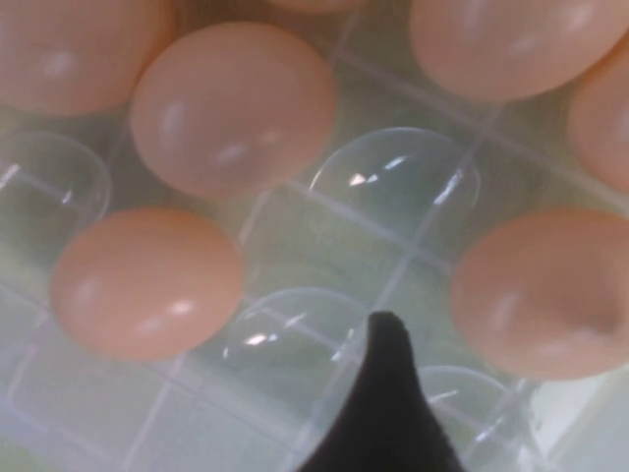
the spot at pixel (x=271, y=436) depth:
204 millimetres
excess range of the spot at pixel (x=292, y=186) relative to the spot at pixel (x=622, y=360):
31 millimetres
nearer to lens (the spot at pixel (x=218, y=38) / the spot at pixel (x=391, y=277)):
The spot at pixel (x=218, y=38)
range to the spot at pixel (x=591, y=308):
138 millimetres
lens-to-spot at pixel (x=360, y=76) distance:
162 millimetres
